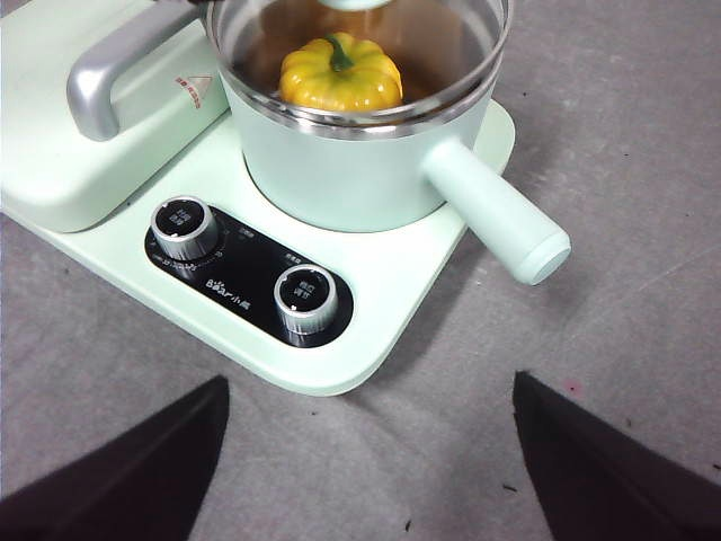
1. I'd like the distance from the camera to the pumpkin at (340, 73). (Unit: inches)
12.3 in
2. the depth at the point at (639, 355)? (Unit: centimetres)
33.8 cm
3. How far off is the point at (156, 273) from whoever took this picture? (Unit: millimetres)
294 mm
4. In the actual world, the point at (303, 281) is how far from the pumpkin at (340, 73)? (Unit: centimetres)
13.3 cm
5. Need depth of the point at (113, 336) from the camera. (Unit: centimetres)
33.1 cm
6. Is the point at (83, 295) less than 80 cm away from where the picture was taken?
yes
